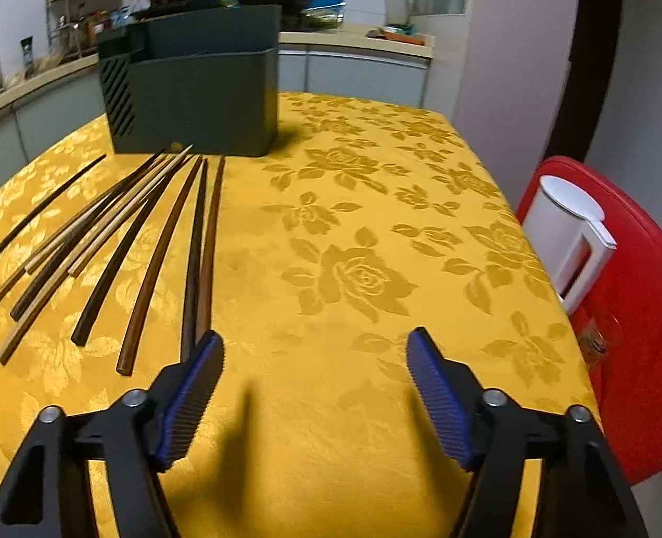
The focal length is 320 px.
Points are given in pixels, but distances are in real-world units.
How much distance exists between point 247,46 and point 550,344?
381 mm

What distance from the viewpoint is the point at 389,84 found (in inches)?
35.16

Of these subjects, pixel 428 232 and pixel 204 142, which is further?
pixel 204 142

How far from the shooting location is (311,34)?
0.781 metres

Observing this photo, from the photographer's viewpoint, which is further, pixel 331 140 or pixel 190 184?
pixel 331 140

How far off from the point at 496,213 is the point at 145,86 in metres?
0.389

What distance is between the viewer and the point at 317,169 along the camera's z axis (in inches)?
12.14

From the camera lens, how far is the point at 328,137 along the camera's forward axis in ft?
1.230

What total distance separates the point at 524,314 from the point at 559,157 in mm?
579

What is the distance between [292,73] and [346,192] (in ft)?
2.693

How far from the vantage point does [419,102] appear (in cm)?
93.1

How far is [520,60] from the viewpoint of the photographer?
573 millimetres

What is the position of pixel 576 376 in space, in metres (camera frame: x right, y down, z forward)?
(0.162, 0.073, 0.156)

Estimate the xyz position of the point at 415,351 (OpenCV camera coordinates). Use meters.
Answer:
(0.031, 0.030, 0.112)

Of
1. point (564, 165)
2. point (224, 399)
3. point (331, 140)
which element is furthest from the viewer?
point (564, 165)

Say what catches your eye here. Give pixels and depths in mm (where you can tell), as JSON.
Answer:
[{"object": "red stool", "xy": [657, 329]}, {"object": "holder", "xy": [199, 90], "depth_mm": 267}, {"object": "white kettle", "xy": [573, 236], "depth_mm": 393}]

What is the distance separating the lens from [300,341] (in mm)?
167

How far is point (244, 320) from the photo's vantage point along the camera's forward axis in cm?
17.3
